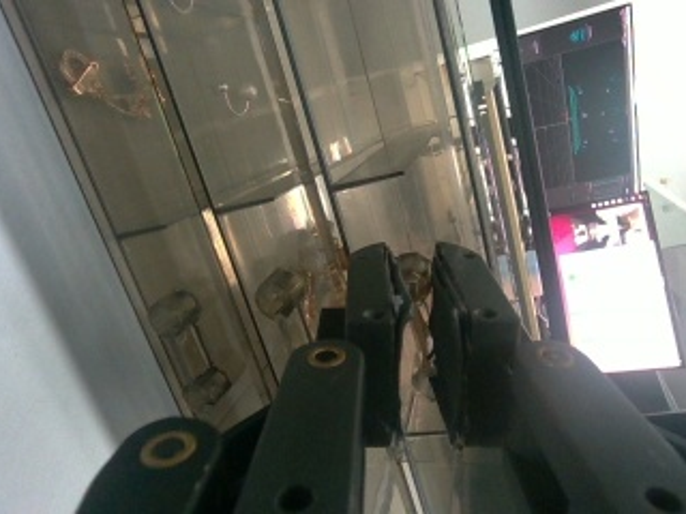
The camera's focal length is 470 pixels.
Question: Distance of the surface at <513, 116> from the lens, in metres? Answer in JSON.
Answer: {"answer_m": 1.012}

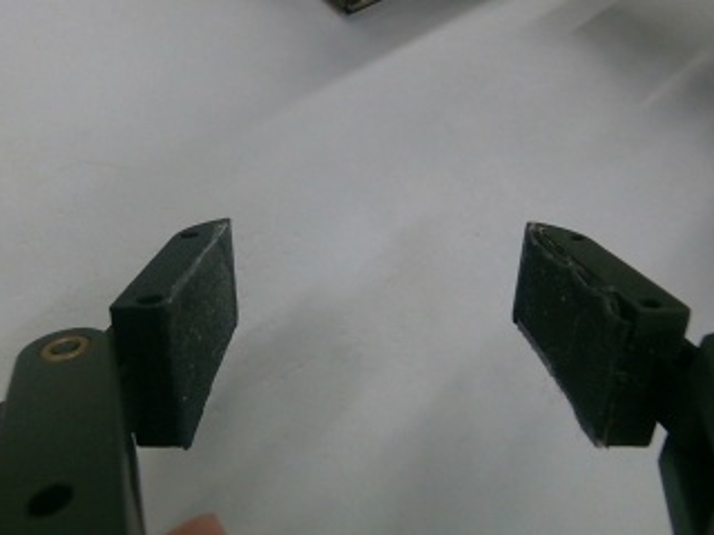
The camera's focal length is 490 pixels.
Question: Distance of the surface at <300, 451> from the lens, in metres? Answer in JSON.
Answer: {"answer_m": 0.118}

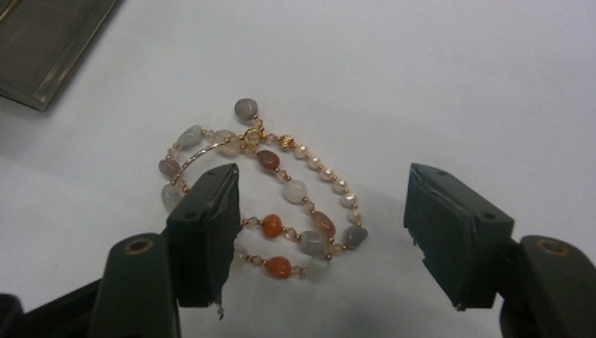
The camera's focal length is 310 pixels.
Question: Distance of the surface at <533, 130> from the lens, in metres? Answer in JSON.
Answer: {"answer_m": 0.132}

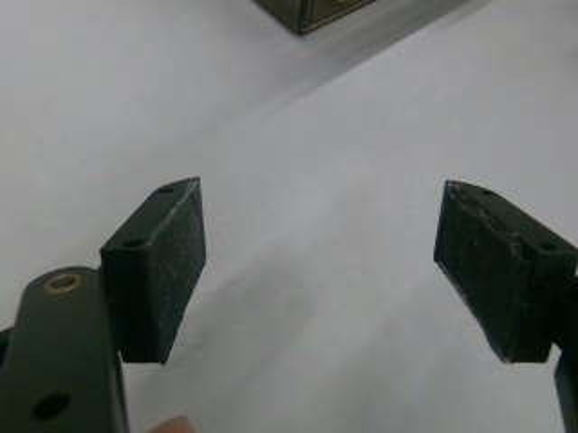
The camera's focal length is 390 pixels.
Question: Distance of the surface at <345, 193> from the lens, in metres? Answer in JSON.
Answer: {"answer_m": 0.156}

